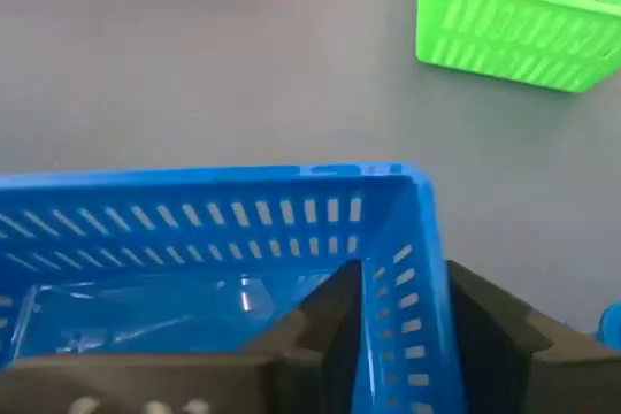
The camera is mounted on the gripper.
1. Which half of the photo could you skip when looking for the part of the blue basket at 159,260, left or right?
right
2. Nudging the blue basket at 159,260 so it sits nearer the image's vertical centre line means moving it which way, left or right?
right
